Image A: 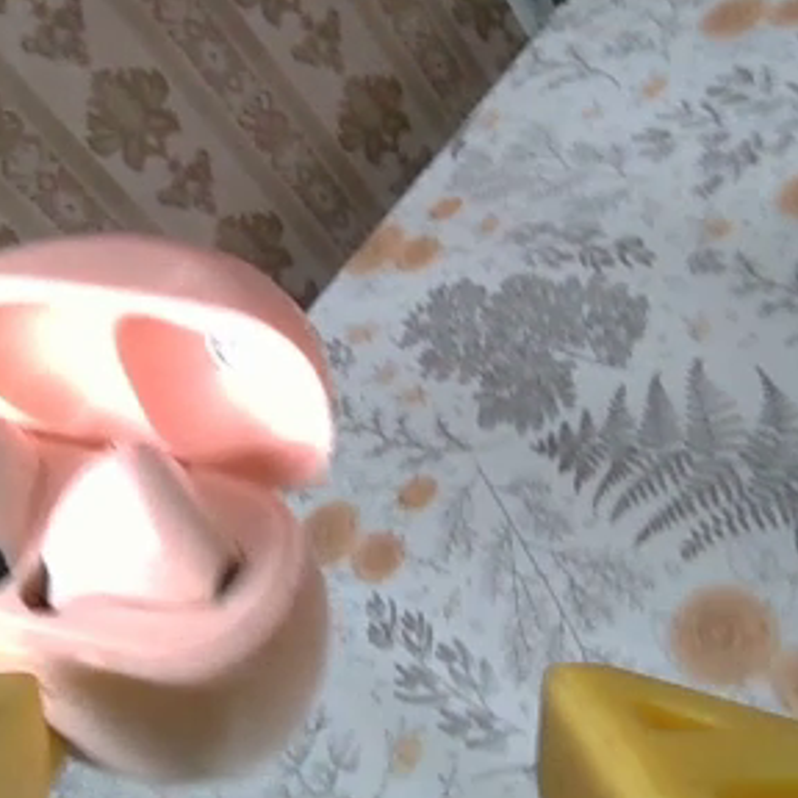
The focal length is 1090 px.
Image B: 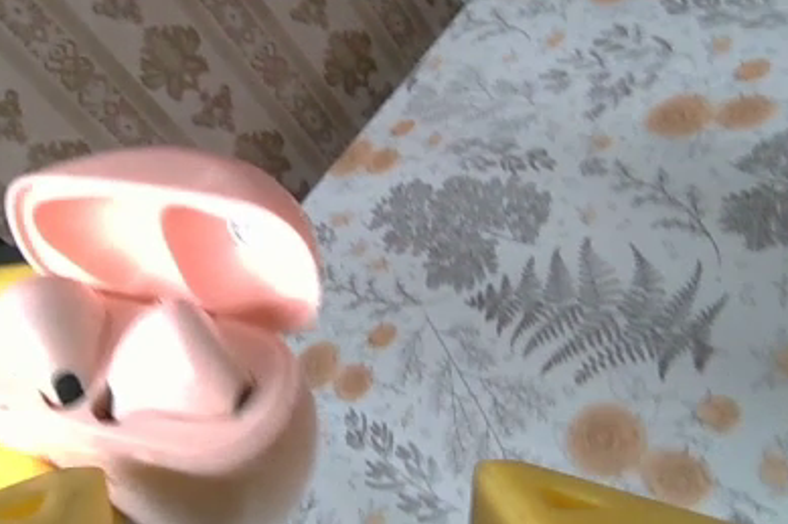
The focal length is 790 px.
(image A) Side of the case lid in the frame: left.
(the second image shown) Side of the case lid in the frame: left.
